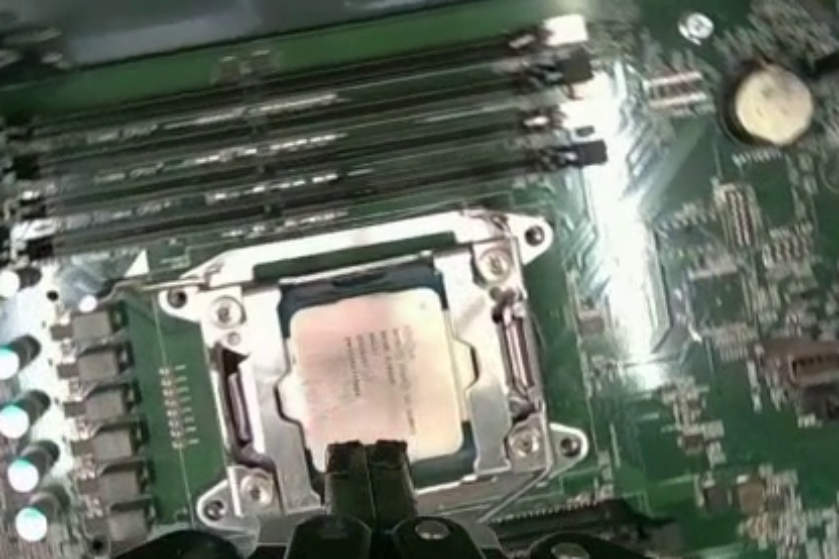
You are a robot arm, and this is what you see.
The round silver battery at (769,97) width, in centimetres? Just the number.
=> 2.2
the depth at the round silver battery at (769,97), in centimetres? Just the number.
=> 20.5
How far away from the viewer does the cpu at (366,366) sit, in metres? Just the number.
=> 0.201
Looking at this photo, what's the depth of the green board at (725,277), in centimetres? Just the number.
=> 21.1
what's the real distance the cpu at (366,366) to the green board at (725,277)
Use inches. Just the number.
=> 3.9
